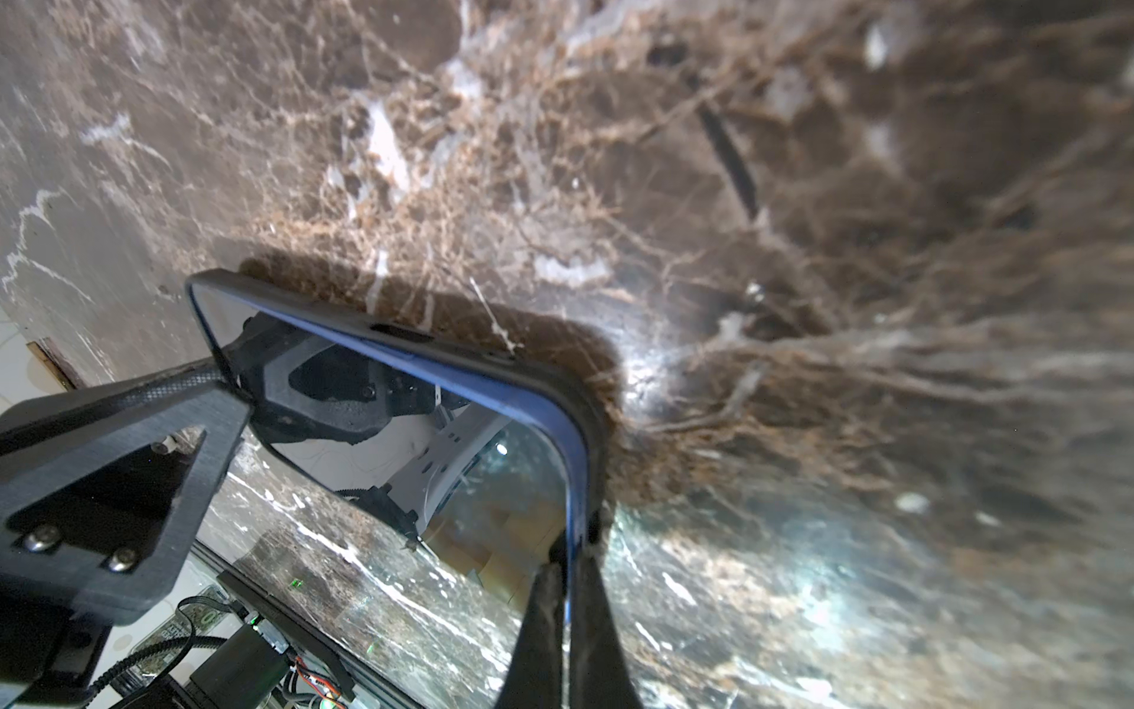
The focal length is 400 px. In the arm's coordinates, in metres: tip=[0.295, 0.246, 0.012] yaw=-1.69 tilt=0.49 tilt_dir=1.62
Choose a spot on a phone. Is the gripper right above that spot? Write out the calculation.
Phone: at (455, 439)
Spot straight below the gripper: (589, 525)
Gap right in the image ≈ -0.038 m
Gap up in the image ≈ 0.017 m
Image right, in the arm's axes = (cos(yaw), sin(yaw)) = (cos(-1.69), sin(-1.69)) = (-0.119, -0.993)
Image up, in the arm's axes = (-sin(yaw), cos(yaw)) = (0.993, -0.119)
Move = gap right × image right + gap up × image up = -0.038 × (-0.119, -0.993) + 0.017 × (0.993, -0.119) = (0.021, 0.036) m
Target = tip + move = (0.295, 0.246) + (0.021, 0.036) = (0.316, 0.282) m
Length of the move = √(0.021² + 0.036²) = 0.042 m
Lined up (within 0.02 m)? 0.042 ≥ 0.02, so no
